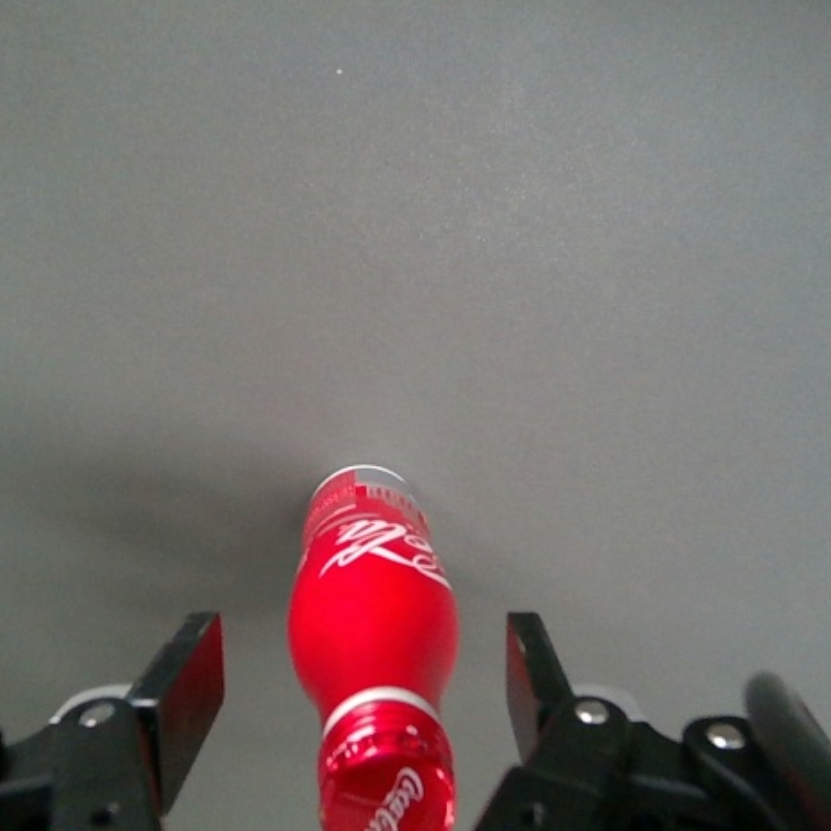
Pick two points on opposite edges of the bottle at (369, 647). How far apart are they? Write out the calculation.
True span ≈ 4.5 cm
Edge pixels: (290, 647), (454, 647)
Apparent span = 454 − 290 = 164 px
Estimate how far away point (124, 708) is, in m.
0.108
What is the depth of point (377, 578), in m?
0.187
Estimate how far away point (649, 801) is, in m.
0.093
